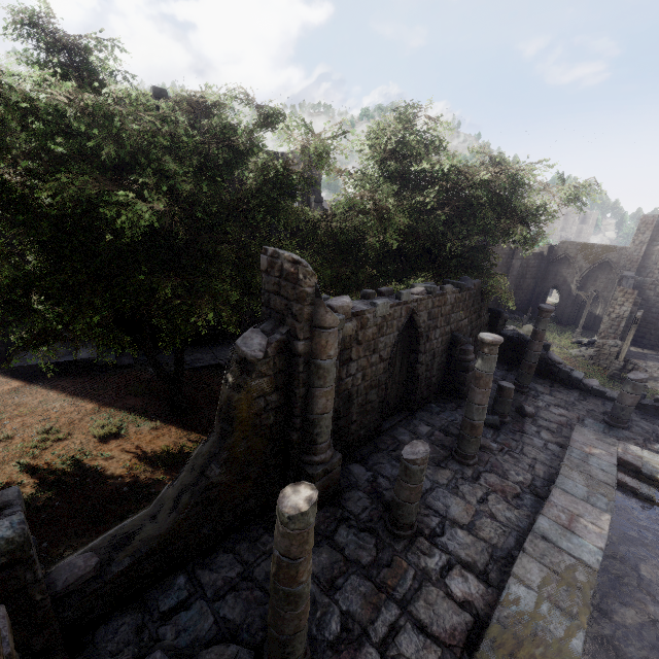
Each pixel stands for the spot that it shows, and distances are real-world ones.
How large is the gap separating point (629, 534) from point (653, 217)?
41.1 m

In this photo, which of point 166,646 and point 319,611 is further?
point 319,611

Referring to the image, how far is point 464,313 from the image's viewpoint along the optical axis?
1377 cm

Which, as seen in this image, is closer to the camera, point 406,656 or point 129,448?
point 406,656

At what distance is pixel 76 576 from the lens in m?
5.04

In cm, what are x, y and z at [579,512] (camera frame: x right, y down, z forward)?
(611, 447, 806)

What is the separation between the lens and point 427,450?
6.94 metres

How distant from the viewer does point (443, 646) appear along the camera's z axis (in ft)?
18.5

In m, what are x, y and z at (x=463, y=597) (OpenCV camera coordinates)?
(2.59, 5.16, 6.34)

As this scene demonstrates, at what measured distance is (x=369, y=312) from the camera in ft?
27.9

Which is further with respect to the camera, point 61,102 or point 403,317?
point 403,317

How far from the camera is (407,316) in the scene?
33.1 feet

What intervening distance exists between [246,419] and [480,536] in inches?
238

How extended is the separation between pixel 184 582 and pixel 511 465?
9.03 metres

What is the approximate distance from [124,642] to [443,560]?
5.95 m

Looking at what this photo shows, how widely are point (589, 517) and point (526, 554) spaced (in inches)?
92.7

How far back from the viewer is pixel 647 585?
714cm

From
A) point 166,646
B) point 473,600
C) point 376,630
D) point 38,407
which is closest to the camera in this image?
point 166,646

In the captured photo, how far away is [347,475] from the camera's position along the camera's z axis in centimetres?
912

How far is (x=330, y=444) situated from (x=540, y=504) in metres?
5.82

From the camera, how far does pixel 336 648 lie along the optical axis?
17.9 feet

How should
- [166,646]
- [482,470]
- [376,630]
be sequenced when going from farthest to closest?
[482,470] → [376,630] → [166,646]

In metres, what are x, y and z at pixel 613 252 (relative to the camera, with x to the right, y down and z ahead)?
(32.15, -8.69, 37.34)
